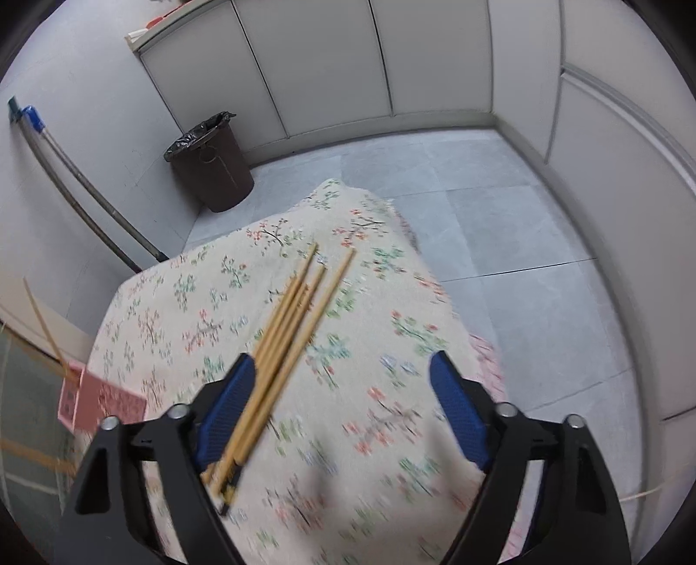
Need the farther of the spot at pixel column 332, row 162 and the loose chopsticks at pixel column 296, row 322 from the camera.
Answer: The farther one is the spot at pixel column 332, row 162.
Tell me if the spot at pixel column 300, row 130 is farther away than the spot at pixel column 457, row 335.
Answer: yes
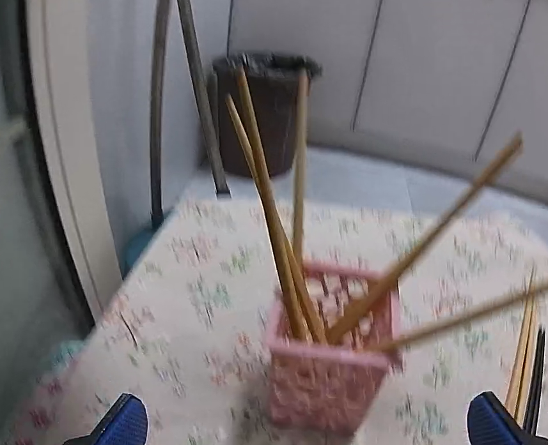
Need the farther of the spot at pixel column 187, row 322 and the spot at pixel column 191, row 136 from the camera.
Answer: The farther one is the spot at pixel column 191, row 136.
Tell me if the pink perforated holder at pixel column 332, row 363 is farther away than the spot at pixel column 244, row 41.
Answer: no
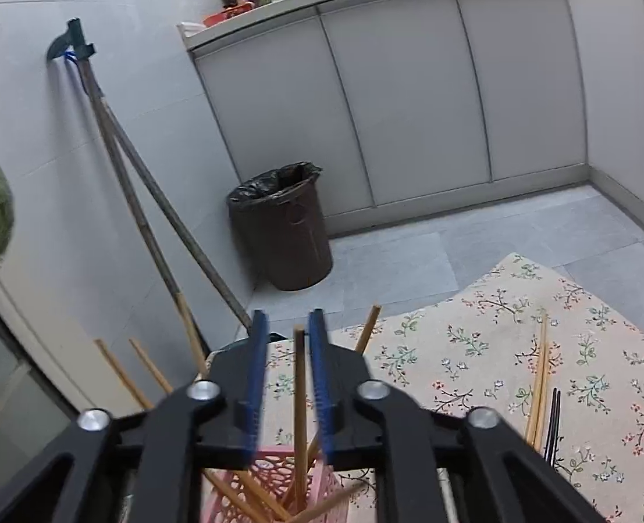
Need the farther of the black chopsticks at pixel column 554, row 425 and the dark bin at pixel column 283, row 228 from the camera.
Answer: The farther one is the dark bin.
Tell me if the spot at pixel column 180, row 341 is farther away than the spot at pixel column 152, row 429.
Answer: yes
